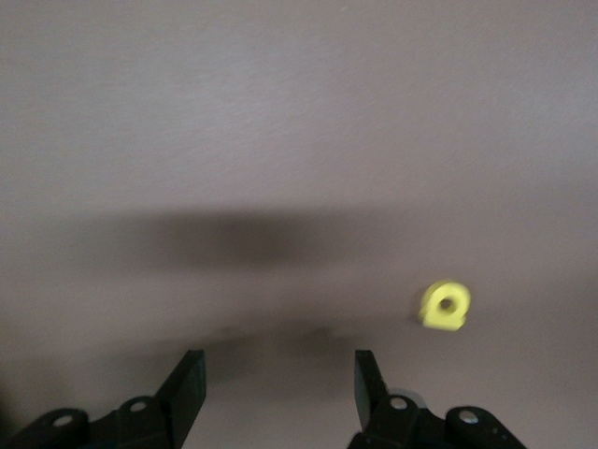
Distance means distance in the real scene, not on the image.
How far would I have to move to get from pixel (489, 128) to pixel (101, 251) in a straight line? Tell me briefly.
Between pixel (489, 128) and pixel (101, 251), the distance is 212 mm.

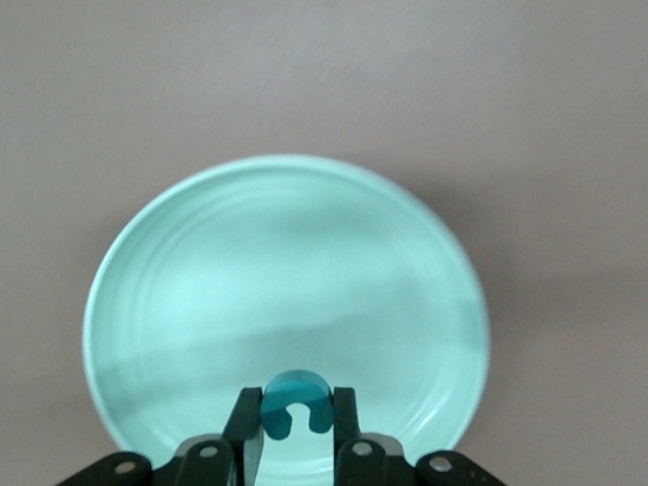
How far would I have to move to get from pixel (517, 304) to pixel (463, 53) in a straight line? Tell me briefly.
Between pixel (517, 304) and pixel (463, 53), the distance is 134 mm.

